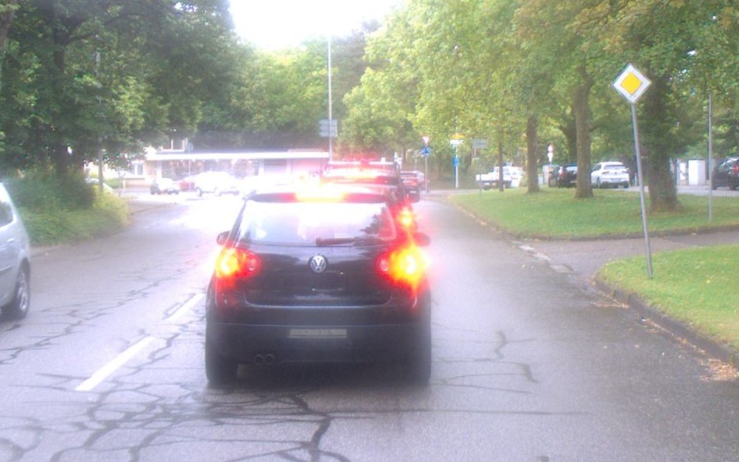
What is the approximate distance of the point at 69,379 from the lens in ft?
31.5

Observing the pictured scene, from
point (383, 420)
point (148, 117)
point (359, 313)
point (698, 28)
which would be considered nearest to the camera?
point (383, 420)

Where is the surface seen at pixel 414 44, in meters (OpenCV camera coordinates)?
(1.76, -6.96, 47.57)

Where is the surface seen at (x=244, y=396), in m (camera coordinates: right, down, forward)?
(-0.91, 1.14, 8.98)

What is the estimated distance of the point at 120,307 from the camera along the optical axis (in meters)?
14.8

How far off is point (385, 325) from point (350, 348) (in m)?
0.29

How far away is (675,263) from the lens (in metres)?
19.4

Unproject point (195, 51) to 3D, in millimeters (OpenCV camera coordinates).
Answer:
(-4967, -4916, 35001)

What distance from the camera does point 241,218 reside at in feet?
28.9

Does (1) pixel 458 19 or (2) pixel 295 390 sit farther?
(1) pixel 458 19

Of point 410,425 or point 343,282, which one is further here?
point 343,282

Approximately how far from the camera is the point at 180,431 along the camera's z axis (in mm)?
7668

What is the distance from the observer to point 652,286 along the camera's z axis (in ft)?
52.0

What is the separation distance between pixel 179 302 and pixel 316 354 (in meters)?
6.94

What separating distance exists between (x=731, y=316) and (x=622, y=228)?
54.7ft

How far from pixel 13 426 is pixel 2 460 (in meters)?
1.03

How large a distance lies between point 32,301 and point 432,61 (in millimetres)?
34386

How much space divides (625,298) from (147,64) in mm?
29430

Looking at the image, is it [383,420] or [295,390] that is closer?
[383,420]

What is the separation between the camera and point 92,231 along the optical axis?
107 ft

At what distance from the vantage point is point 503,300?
16.2 meters

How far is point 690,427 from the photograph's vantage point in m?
8.02

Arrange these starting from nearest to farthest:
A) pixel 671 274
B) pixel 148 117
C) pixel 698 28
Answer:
pixel 671 274
pixel 698 28
pixel 148 117
